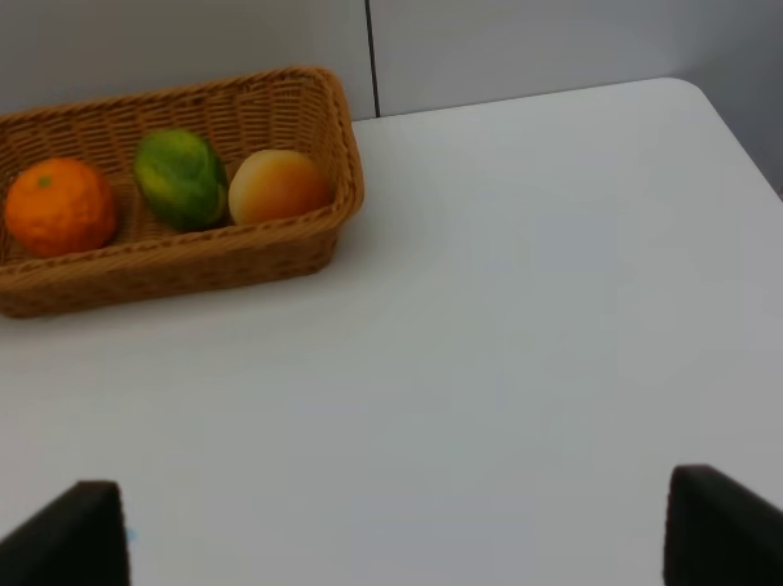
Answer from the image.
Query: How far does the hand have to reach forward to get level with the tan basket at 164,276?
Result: 399 mm.
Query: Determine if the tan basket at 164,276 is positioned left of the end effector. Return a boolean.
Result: True
